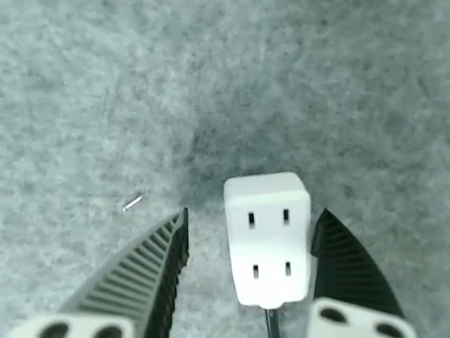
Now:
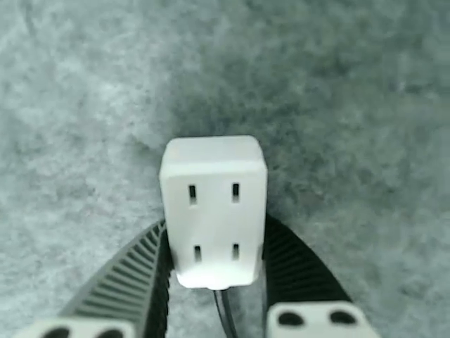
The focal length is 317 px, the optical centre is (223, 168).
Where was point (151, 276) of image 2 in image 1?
on the gripper
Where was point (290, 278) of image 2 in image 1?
on the gripper
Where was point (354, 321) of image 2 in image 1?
on the gripper
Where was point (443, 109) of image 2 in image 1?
out of view
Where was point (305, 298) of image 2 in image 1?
on the gripper
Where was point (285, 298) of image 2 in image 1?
on the gripper
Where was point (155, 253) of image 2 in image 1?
on the gripper
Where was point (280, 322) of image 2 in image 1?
on the gripper
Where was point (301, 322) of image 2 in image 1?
on the gripper
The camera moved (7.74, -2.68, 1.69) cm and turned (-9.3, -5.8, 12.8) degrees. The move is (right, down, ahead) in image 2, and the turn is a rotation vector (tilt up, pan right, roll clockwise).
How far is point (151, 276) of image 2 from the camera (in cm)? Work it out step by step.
Same point in image 1: it moves with the camera, so can't triangulate
Depth by eye ≈ 8.8 cm
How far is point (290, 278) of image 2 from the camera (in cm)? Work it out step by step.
Same point in image 1: it moves with the camera, so can't triangulate
Depth by eye ≈ 8.9 cm
